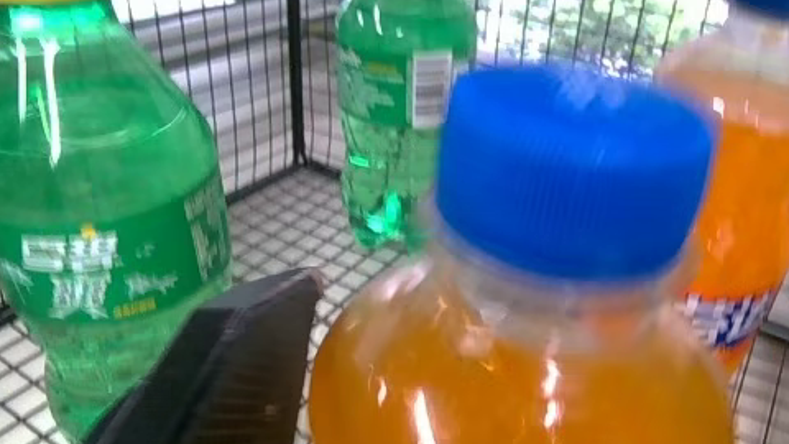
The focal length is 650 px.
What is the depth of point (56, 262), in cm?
15.5
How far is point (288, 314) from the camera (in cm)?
8.8
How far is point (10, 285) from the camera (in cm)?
16.0
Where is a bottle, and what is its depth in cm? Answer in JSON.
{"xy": [487, 377], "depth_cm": 7.5}
